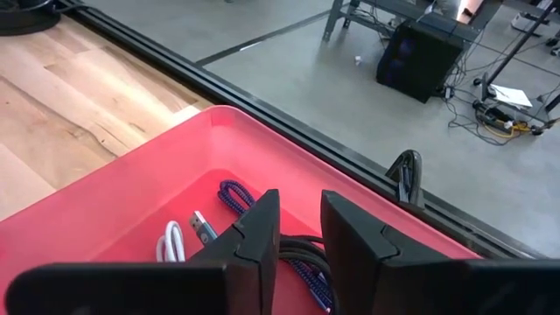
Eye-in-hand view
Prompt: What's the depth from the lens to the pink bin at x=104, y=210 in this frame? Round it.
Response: 0.2 m

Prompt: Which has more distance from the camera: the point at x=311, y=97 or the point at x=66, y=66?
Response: the point at x=311, y=97

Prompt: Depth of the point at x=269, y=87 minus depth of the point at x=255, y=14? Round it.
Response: -0.9 m

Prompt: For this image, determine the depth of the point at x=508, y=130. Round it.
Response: 2.2 m

